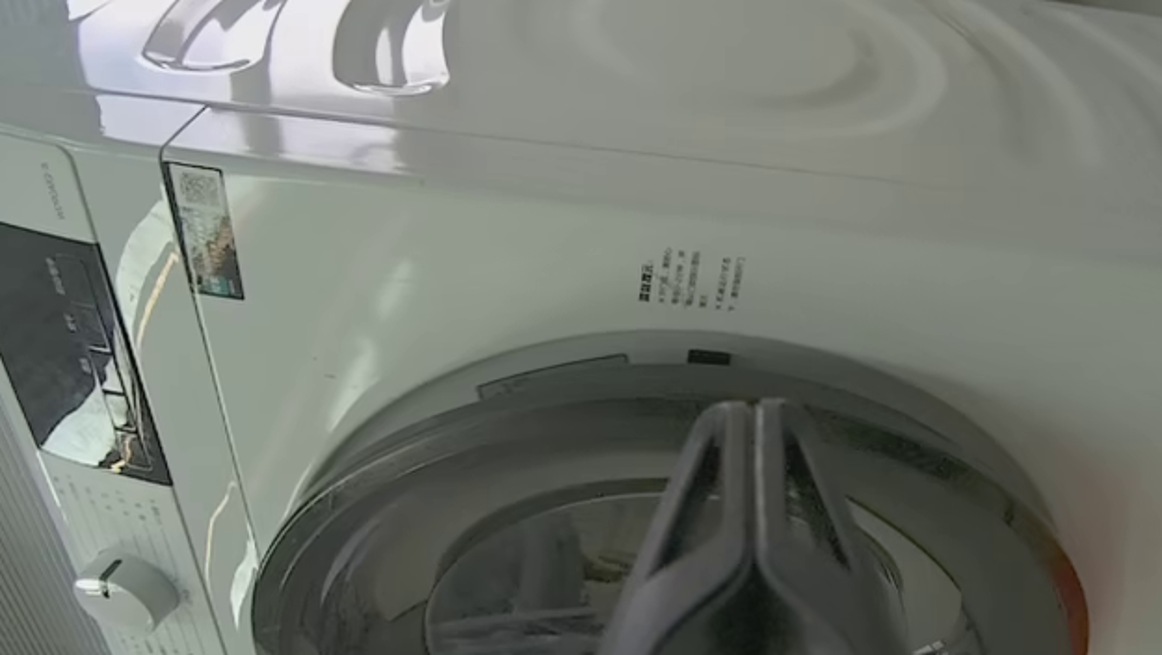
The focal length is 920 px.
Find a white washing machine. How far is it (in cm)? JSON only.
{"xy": [422, 196], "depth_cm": 39.9}
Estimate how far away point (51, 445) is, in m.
0.499
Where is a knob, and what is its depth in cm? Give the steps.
Position in the image: (125, 592)
Endpoints: (90, 564), (161, 620)
Apparent size = √((161 − 90)² + (620 − 564)²) = 90 px
Real size ≈ 5.5 cm
Distance = focal length × real size ÷ apparent size = 920 × 5.5 ÷ 90 = 56.2 cm
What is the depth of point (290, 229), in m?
0.411
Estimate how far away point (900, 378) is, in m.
0.452
